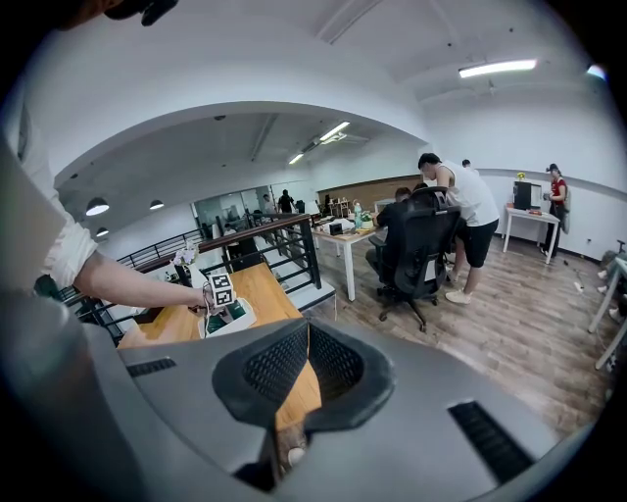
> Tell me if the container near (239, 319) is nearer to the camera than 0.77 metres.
yes
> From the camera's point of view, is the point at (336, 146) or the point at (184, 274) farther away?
point at (336, 146)
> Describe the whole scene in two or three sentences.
A wide fisheye view shows a bright indoor workspace with white walls, ceiling lights and several people around desks. In the foreground are dark gripper jaws, and on the left an arm reaches over a wooden tabletop beside a black railing. Further back, a person in a white sleeveless top and black shorts leans over near someone seated at a cluttered desk, and another person in red stands by a white table on the right.
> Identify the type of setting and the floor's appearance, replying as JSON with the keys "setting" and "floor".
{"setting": "indoor office or workshop", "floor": "wood-look planks"}
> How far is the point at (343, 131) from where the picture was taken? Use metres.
3.93
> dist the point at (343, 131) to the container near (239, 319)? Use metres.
5.36
